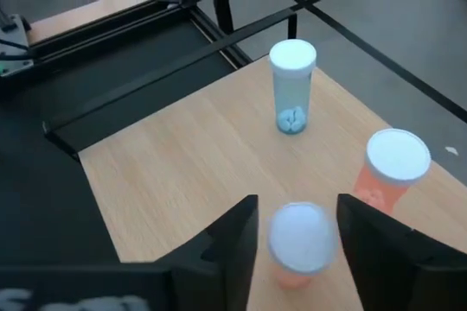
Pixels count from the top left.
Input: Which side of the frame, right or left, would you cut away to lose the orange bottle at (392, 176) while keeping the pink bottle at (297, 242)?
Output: right
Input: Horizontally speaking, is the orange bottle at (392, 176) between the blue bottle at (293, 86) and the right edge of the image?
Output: yes
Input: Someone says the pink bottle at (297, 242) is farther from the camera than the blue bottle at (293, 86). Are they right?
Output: no
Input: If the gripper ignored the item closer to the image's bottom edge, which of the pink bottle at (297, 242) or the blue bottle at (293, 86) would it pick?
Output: the blue bottle
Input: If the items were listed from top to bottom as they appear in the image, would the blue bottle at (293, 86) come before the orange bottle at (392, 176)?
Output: yes
